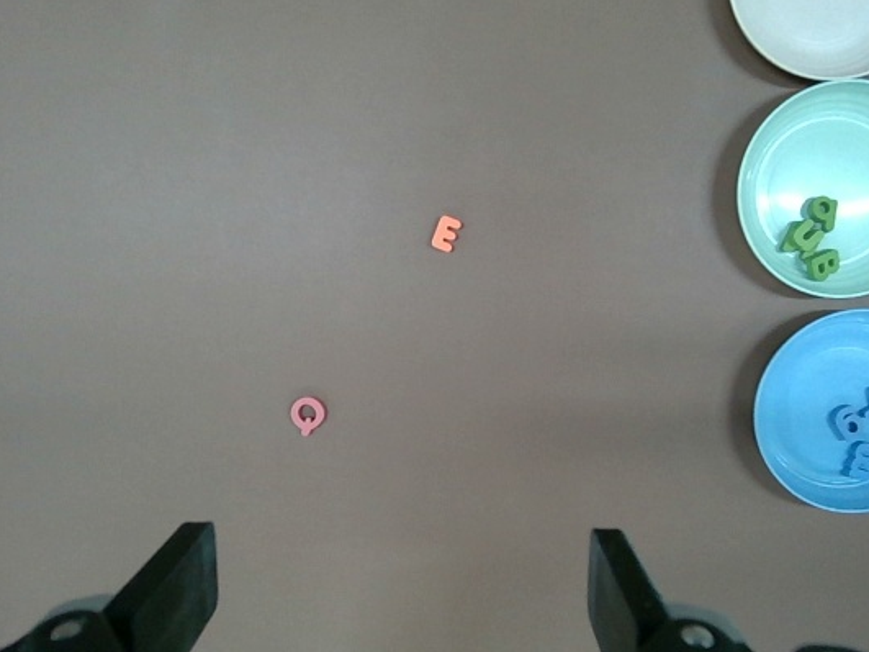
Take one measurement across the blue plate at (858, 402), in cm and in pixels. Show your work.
True size ≈ 19.5 cm
Edges: (858, 310), (858, 511)
Apparent size = 511 - 310 = 201 px
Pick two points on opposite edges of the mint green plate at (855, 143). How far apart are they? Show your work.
True size ≈ 19.7 cm
Edges: (846, 81), (846, 297)
Apparent size = 297 - 81 = 216 px
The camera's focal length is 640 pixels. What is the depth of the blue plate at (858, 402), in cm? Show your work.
Distance = focal length * true size / apparent size = 640 * 19.5 / 201 = 62.1 cm
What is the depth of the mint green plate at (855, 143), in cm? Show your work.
Distance = focal length * true size / apparent size = 640 * 19.7 / 216 = 58.4 cm
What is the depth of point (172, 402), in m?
0.631
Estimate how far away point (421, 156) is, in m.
0.604
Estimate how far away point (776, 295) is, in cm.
61.1
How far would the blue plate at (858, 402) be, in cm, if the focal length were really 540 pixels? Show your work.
Distance = focal length * true size / apparent size = 540 * 19.5 / 201 = 52.4 cm
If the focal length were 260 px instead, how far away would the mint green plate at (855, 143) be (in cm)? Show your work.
Distance = focal length * true size / apparent size = 260 * 19.7 / 216 = 23.7 cm
